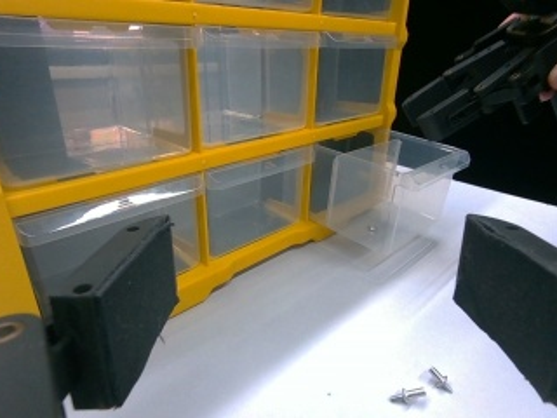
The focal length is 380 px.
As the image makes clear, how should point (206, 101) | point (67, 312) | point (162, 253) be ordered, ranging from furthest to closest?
point (206, 101), point (162, 253), point (67, 312)

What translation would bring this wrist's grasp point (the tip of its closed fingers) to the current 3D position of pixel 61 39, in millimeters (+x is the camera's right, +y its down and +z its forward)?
(-116, -89, 70)

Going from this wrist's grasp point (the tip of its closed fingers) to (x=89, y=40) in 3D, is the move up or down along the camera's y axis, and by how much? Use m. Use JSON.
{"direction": "up", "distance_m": 0.092}

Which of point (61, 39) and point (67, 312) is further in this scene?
point (61, 39)

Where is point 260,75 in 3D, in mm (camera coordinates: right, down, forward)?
(-14, -104, 294)

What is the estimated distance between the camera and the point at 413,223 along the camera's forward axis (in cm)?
34.9

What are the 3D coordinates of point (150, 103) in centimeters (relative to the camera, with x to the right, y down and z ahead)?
(-8.0, -6.6, 23.7)

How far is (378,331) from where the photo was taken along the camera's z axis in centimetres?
28.0

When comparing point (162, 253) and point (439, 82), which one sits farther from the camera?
point (439, 82)

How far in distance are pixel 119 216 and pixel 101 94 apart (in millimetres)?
71

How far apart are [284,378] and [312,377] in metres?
0.018

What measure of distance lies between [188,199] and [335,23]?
0.613 feet

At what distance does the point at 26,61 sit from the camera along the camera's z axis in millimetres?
185

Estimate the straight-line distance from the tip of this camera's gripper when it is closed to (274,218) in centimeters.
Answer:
24.6

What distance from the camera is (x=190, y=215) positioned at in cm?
28.6

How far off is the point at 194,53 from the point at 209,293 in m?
0.184

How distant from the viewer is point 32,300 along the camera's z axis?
202mm

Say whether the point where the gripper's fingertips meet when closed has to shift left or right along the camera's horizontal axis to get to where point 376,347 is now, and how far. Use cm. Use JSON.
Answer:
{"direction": "right", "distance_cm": 5.7}

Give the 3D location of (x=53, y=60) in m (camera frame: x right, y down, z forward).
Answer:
(-0.114, -0.076, 0.193)

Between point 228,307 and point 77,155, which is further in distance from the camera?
point 228,307

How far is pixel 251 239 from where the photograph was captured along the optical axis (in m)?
0.344

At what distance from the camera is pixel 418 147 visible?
395mm

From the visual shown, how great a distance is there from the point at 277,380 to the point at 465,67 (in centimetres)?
28.2

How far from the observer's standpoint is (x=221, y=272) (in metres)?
0.308

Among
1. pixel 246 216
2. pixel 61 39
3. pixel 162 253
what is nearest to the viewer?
pixel 162 253

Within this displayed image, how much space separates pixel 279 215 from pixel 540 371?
29.6 centimetres

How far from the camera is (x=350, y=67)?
1.194ft
